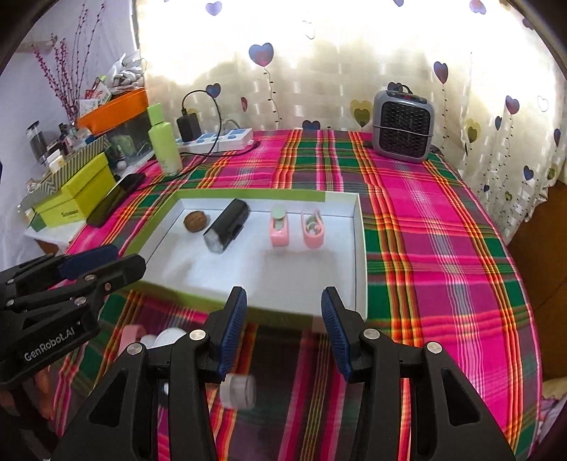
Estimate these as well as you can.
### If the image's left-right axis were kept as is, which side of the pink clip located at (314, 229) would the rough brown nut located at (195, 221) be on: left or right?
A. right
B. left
B.

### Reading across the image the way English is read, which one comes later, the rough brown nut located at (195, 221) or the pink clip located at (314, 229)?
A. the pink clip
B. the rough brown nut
A.

